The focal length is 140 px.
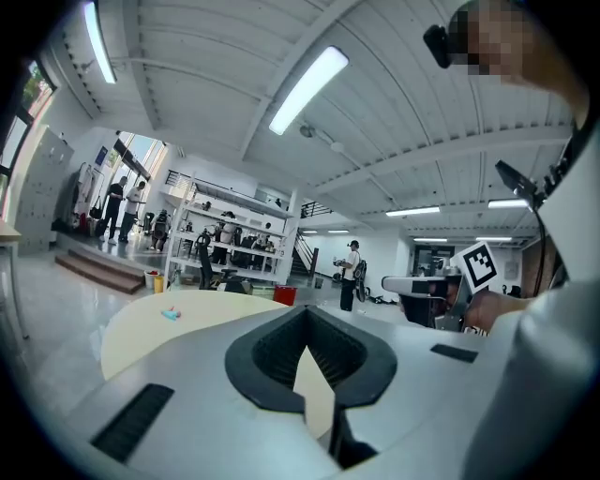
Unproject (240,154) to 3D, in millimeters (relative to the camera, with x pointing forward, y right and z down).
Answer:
(2313, -1179, -1582)

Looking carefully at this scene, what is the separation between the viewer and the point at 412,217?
364.6 cm

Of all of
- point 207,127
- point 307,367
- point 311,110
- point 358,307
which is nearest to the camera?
point 307,367

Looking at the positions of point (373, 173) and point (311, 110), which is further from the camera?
point (373, 173)

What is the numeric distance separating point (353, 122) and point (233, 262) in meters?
3.221

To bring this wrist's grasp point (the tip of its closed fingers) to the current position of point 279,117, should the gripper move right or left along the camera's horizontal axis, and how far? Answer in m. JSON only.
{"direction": "left", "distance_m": 0.263}

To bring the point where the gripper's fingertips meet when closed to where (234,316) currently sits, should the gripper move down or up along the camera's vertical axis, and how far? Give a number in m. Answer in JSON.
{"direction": "down", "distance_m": 0.351}

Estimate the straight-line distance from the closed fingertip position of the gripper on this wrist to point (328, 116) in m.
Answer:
2.136

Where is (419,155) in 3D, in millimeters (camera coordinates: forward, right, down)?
(1485, 1638, -1169)

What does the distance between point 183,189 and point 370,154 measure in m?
8.309

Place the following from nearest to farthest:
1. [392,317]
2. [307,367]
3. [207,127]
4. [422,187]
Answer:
[307,367]
[207,127]
[422,187]
[392,317]

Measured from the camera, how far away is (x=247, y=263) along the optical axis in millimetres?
2957

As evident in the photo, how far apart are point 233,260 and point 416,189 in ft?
13.476

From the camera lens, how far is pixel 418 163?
5.100ft

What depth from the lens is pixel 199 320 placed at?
1.606 ft

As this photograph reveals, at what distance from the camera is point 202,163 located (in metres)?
5.962

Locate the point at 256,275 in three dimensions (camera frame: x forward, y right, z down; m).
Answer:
(2.405, -0.830, 0.663)

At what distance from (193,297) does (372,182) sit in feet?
10.655

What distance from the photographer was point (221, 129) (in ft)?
6.201

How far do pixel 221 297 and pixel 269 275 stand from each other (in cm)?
193.9

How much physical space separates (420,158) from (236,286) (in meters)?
3.127

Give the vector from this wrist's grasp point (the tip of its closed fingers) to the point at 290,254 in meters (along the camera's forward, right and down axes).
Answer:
(2.749, -0.271, 0.285)

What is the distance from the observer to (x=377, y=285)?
4582 mm

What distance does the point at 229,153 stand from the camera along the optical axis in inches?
94.08

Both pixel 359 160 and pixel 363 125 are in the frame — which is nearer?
pixel 363 125

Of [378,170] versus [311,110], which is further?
[378,170]

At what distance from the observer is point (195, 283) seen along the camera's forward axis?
79.17 inches
